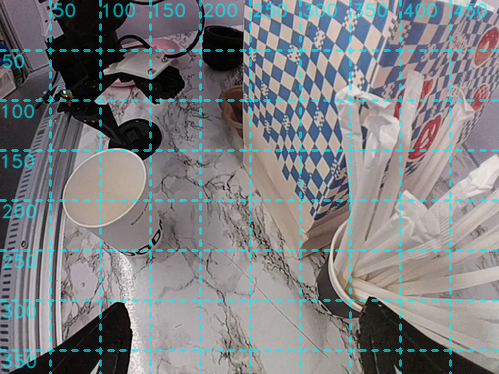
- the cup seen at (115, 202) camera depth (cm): 26.9
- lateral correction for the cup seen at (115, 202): left
